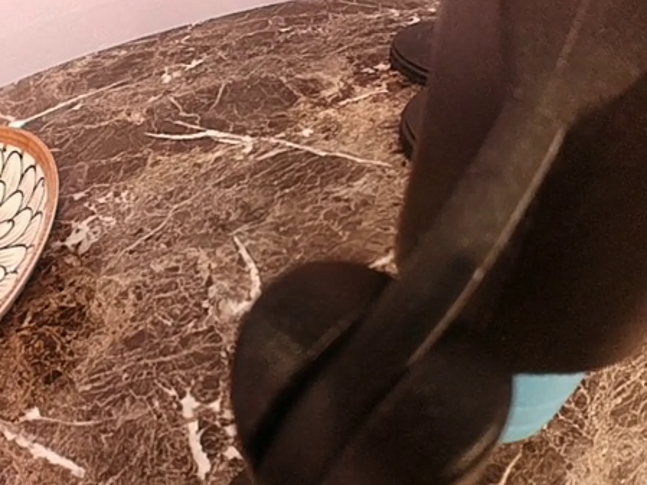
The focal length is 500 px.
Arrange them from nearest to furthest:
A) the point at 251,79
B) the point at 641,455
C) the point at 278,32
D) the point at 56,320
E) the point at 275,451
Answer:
the point at 275,451, the point at 641,455, the point at 56,320, the point at 251,79, the point at 278,32

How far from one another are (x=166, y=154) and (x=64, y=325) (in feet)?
0.441

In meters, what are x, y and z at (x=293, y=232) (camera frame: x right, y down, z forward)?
(-0.016, -0.005, 0.267)

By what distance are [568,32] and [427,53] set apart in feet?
1.188

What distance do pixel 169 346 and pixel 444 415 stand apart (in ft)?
0.643

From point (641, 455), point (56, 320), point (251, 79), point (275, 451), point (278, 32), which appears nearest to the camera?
point (275, 451)

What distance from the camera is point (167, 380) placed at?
0.690 ft

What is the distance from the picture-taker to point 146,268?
25.2cm

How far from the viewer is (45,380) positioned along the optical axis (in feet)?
0.680

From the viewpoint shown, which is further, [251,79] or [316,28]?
[316,28]

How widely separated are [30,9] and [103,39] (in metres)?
0.084

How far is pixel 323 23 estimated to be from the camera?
44.0 centimetres

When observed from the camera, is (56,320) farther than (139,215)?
No

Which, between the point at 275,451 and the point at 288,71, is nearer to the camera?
the point at 275,451

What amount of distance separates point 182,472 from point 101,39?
0.429 m

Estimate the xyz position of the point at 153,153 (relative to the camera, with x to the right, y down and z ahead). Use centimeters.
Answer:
(-11.4, -5.9, 31.4)

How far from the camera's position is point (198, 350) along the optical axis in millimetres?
221

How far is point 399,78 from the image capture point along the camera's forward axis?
0.372 m

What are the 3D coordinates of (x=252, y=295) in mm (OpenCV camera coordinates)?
(-35, 26, 241)

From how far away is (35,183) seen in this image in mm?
261

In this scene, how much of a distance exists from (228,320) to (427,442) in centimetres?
19.3

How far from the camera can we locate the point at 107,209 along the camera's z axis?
11.04 inches

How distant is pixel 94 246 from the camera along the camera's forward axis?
26.2cm
